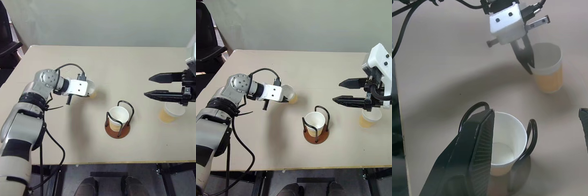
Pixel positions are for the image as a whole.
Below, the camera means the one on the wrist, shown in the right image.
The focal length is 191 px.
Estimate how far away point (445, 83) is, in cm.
40.2
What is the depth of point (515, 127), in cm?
29.4
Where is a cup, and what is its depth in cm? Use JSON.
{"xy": [548, 67], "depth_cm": 33.6}
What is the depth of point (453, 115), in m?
0.358
